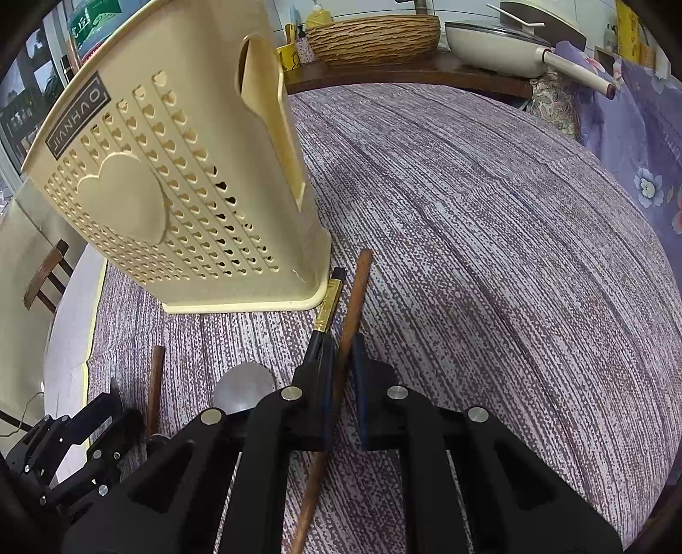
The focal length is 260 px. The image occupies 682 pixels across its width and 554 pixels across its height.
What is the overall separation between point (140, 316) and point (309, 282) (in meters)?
0.16

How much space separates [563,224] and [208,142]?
8.86 inches

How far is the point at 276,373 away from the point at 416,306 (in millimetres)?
82

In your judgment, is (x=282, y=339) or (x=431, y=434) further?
(x=282, y=339)

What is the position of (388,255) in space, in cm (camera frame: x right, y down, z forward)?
(2.9, -1.2, 15.8)

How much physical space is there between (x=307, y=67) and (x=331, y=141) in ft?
2.17

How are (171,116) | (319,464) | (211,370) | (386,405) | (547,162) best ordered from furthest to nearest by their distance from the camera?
(547,162)
(211,370)
(319,464)
(386,405)
(171,116)

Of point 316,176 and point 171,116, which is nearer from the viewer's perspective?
point 171,116

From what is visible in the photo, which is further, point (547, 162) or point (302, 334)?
point (547, 162)

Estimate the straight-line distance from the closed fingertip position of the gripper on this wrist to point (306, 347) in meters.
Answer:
0.02

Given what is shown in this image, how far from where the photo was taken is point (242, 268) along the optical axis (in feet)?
0.39

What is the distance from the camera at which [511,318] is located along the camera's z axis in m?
0.12

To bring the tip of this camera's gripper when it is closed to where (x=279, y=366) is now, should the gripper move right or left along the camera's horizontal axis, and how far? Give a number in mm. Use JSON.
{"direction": "left", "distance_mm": 34}

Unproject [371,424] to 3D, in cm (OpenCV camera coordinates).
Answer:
(0.9, 4.5, 7.0)

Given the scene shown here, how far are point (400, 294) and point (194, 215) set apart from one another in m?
0.11

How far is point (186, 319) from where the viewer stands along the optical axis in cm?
15.9

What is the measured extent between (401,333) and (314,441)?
7.6cm

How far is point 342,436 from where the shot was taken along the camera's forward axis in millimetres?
104

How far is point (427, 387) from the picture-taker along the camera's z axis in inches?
4.35

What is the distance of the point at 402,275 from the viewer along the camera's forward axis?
5.86 inches

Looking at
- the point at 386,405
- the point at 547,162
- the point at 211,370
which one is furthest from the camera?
the point at 547,162

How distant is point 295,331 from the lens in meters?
0.14

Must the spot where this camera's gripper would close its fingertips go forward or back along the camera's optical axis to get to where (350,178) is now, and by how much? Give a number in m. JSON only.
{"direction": "forward", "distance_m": 0.078}

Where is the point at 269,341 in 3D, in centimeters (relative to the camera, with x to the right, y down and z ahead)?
(-4.1, 3.7, 14.0)

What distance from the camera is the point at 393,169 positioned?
0.684ft

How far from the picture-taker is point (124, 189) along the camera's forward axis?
0.233ft

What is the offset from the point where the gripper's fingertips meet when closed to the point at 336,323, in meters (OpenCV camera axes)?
(-0.004, -0.011, 0.010)
